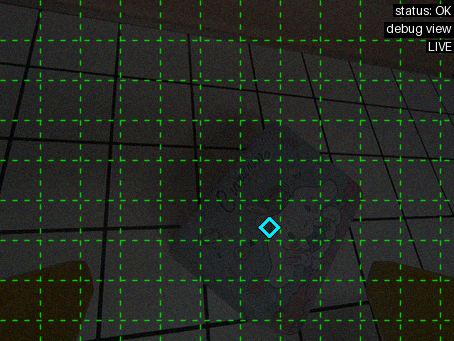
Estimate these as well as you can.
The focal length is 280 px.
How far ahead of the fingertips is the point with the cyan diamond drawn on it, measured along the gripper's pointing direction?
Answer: 137 mm
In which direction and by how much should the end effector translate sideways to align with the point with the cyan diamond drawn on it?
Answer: 38 mm right
